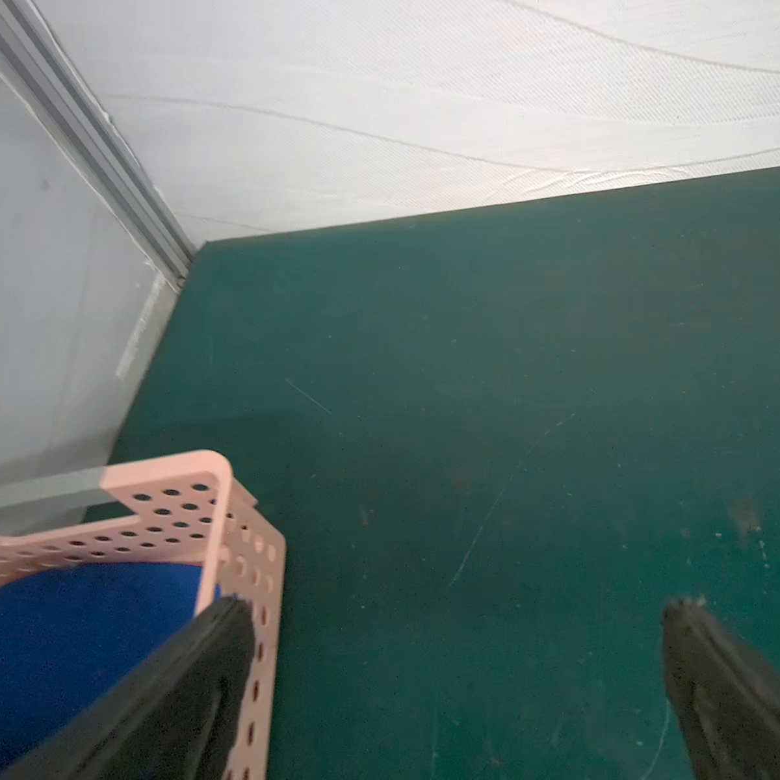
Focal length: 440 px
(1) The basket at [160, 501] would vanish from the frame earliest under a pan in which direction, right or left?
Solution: right
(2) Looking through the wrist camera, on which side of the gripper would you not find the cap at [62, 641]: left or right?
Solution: right
